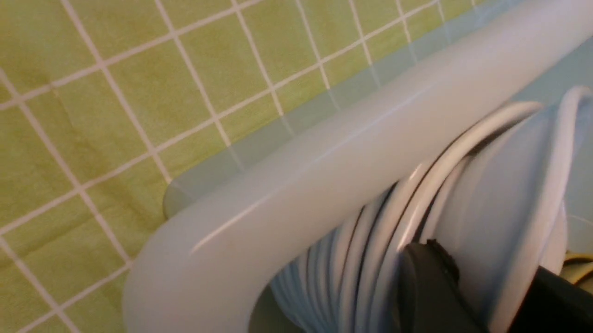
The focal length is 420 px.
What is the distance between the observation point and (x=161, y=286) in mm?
83

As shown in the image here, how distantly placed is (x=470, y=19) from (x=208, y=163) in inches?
9.06

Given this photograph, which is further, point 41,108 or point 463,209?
point 41,108

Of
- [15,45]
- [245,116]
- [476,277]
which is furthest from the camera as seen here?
[245,116]

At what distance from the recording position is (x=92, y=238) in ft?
0.677

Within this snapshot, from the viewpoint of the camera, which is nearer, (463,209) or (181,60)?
(463,209)

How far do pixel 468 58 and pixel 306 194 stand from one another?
0.208 ft

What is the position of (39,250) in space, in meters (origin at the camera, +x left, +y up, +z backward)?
(0.120, -0.037, -0.195)

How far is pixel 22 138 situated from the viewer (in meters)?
0.186

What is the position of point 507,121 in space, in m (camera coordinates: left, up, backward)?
(-0.062, 0.015, -0.123)

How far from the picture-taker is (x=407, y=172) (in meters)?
0.114

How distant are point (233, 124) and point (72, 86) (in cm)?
8.2

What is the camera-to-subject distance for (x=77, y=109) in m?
0.196

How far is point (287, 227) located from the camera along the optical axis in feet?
0.308

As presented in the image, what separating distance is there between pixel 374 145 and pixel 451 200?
1.20 inches

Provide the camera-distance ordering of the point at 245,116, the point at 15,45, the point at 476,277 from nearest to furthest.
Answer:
the point at 476,277 → the point at 15,45 → the point at 245,116

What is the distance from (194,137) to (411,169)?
5.70 inches

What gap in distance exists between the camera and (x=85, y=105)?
19.8 cm

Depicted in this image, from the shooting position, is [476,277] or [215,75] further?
[215,75]

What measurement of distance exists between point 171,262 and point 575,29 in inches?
5.69

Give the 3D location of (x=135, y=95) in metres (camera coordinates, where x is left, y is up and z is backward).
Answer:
(0.081, 0.038, -0.209)

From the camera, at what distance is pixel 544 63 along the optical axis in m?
0.134

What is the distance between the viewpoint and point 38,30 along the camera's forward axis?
0.184 meters
